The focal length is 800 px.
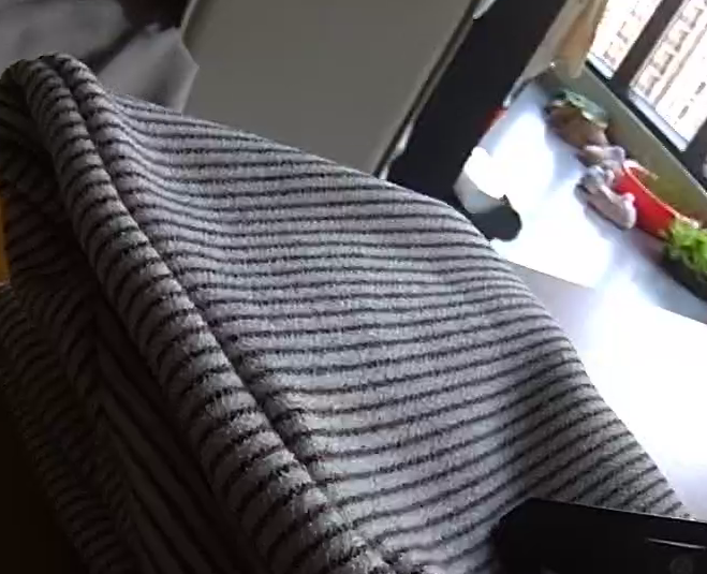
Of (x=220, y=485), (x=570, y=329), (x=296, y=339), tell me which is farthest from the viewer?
(x=570, y=329)

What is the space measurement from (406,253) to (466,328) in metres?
0.02

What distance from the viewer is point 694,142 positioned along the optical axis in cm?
292.7

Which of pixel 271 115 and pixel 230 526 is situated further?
pixel 271 115

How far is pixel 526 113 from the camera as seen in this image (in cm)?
314.2

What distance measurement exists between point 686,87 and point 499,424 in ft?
10.99

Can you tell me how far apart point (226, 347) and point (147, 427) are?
0.057 feet

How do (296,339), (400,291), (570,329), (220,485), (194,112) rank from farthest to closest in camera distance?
(194,112)
(570,329)
(400,291)
(296,339)
(220,485)

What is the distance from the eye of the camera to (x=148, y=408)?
0.12 meters

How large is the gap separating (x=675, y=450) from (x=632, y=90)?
3.38 meters

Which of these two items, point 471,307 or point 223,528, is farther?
point 471,307

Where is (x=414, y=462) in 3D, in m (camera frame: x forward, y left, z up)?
(0.138, -0.011, -0.031)

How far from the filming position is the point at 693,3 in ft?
10.25

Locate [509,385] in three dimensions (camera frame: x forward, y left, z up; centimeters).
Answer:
(17.5, -3.4, -2.1)

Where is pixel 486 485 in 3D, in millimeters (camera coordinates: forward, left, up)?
(150, -26, -38)

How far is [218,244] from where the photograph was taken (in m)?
0.14

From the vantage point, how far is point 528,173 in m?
2.46

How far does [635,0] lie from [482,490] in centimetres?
386.7

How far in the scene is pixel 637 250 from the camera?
238.4 cm

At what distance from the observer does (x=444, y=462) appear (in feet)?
0.47

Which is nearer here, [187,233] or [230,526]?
[230,526]

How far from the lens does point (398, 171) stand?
1.38m

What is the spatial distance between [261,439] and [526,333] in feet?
0.33
